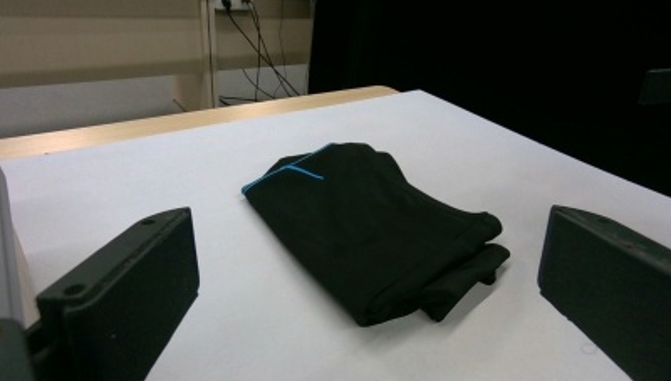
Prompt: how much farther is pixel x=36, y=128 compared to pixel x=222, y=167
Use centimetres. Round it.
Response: Approximately 138 centimeters.

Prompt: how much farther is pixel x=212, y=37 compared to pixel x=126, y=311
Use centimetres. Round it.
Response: Approximately 152 centimeters.

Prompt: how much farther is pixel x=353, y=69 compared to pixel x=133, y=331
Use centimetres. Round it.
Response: Approximately 136 centimeters.

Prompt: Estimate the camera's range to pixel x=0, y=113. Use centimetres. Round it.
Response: Approximately 186 centimeters.

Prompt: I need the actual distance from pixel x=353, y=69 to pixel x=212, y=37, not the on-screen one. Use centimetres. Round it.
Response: Approximately 65 centimeters.

